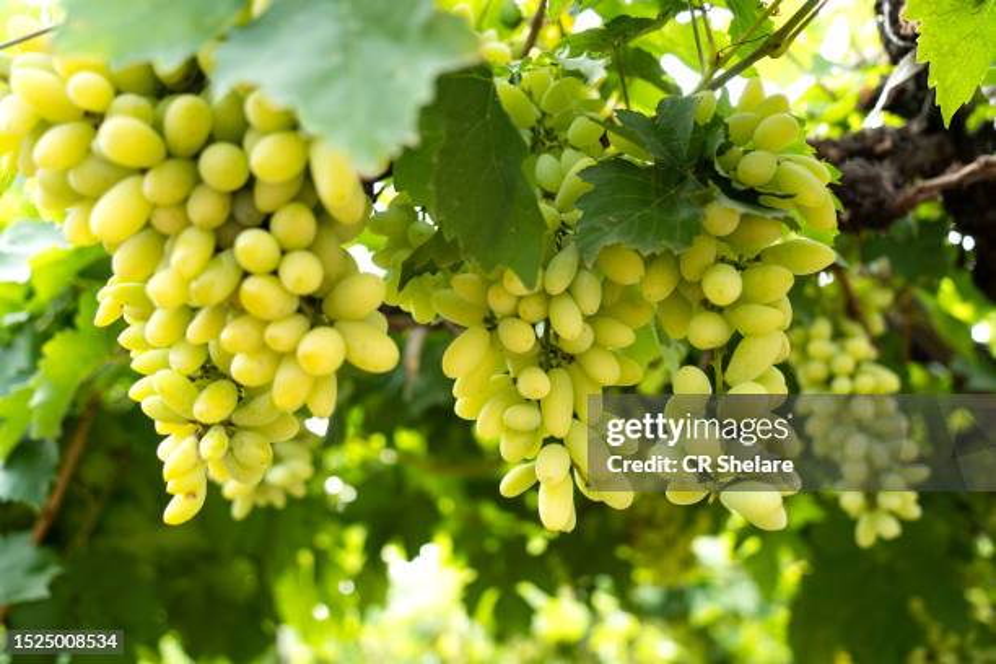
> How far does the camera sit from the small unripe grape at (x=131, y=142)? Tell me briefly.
44.9 cm.
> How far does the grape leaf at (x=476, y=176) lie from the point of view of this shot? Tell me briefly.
Maybe 51.7 cm.
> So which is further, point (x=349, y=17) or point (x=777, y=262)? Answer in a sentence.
Point (x=777, y=262) is further away.
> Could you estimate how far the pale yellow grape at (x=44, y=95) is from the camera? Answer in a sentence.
The depth is 46.3 cm.
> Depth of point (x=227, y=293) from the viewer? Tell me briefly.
Estimated at 45.6 cm.
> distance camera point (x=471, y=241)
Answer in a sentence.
Point (x=471, y=241) sits about 50.6 cm away.
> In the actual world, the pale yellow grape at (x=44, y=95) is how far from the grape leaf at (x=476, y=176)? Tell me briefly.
About 14.5 cm apart.
